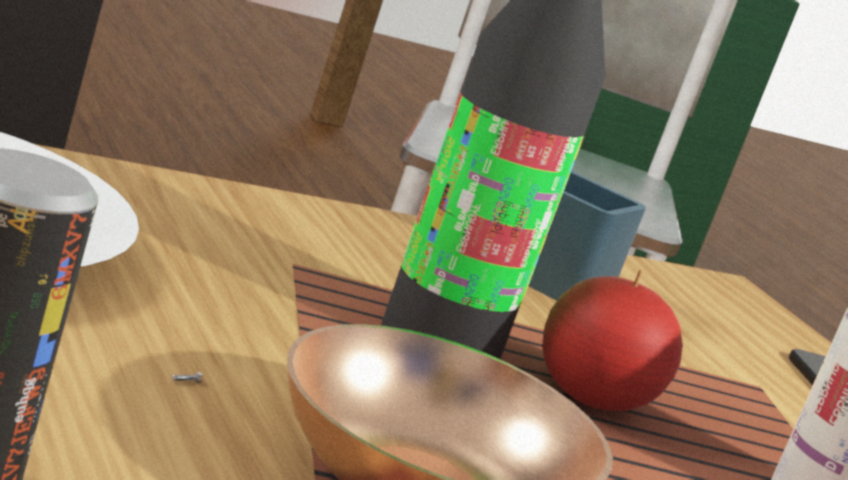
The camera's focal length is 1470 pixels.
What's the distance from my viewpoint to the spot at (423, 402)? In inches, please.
29.7in.
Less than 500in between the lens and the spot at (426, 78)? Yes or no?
Yes.
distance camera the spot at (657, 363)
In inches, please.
33.0in.
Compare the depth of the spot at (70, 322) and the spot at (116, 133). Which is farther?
The spot at (116, 133).
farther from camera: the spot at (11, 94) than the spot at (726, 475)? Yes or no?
Yes.
